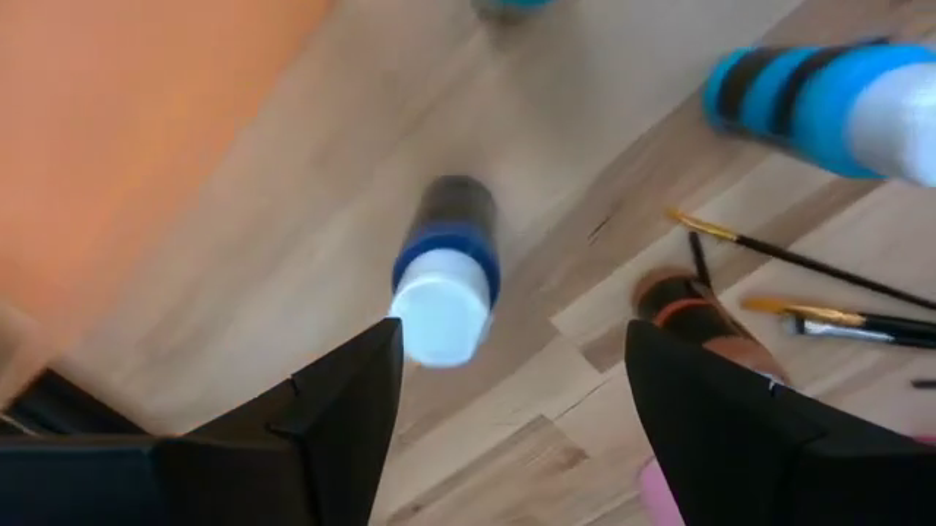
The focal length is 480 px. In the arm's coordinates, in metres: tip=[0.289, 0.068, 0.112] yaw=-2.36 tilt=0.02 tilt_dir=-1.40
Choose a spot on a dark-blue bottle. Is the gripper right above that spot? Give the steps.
Dark-blue bottle: pixel (442, 273)
Where the gripper would land: (504, 295)
Gap right in the image ~ -0.018 m
Gap up in the image ~ 0.012 m
Image right, in the arm's axes = (cos(yaw), sin(yaw)) = (cos(-2.36), sin(-2.36)) = (-0.710, -0.704)
Image up, in the arm's axes = (-sin(yaw), cos(yaw)) = (0.704, -0.710)
Move = gap right * image right + gap up * image up = -0.018 * (-0.710, -0.704) + 0.012 * (0.704, -0.710) = (0.021, 0.004) m
Target = tip + move = (0.289, 0.068) + (0.021, 0.004) = (0.310, 0.072) m
Distance to move = sqrt(0.021**2 + 0.004**2) = 0.021 m
Lined up (within 0.02 m)? 0.021 >= 0.02, so no
